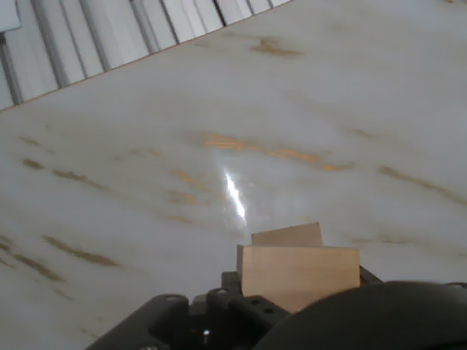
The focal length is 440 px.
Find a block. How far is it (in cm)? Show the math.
Location: (300, 236)
Edges: (252, 234), (320, 234)
Apparent size = 320 - 252 = 68 px
Real size ≈ 4.7 cm
Distance = focal length * real size / apparent size = 440 * 4.7 / 68 = 30.4 cm
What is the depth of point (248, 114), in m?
0.379
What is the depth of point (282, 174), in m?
0.367
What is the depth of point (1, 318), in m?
0.367
